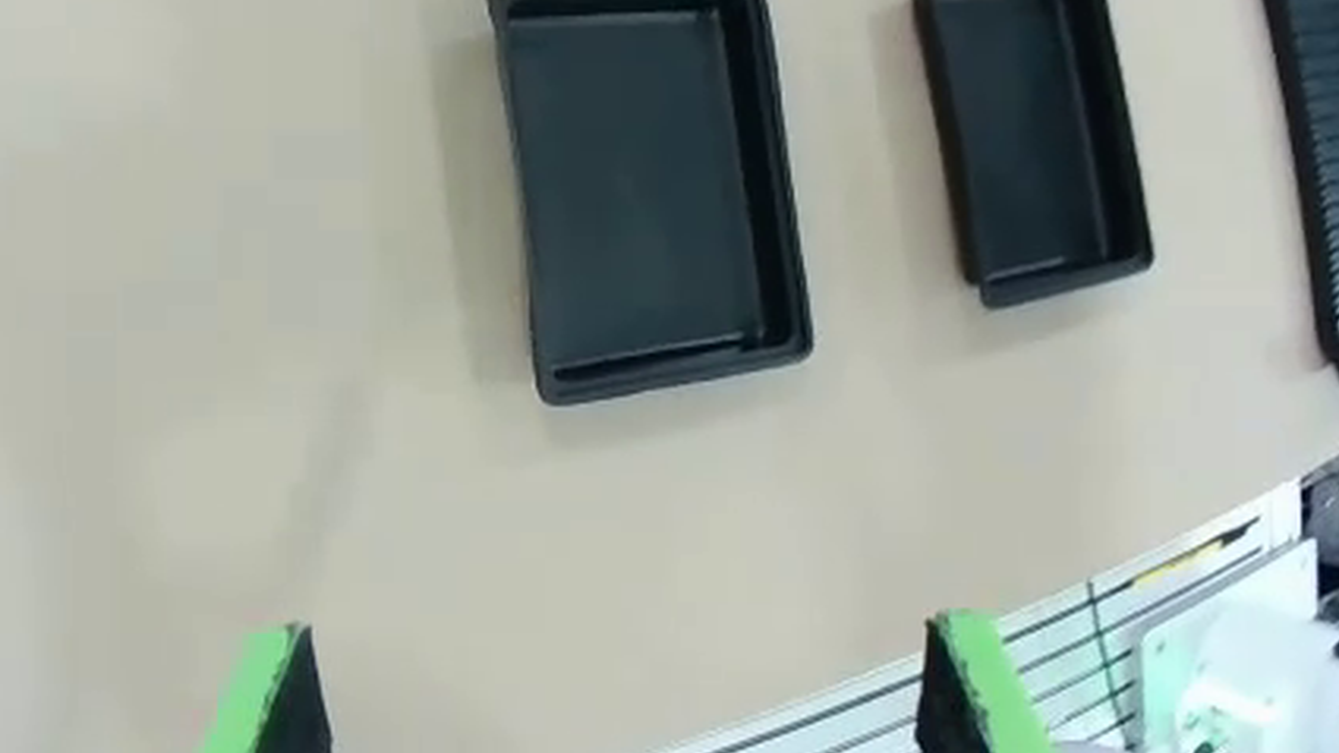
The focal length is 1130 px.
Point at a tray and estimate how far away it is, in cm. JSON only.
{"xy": [637, 77], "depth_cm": 54.1}
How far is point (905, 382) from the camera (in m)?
0.596
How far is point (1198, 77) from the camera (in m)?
0.688
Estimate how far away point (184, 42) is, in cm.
46.5
